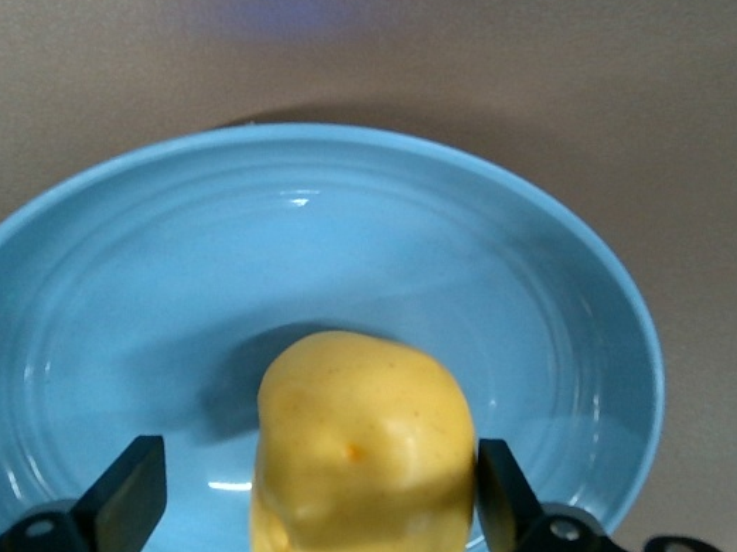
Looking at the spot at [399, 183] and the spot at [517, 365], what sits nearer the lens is the spot at [399, 183].
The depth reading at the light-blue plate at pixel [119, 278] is 13.8 cm.
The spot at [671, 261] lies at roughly 16.0 cm from the camera.
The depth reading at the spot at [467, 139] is 13.6 cm.
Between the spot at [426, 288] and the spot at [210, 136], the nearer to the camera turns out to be the spot at [210, 136].
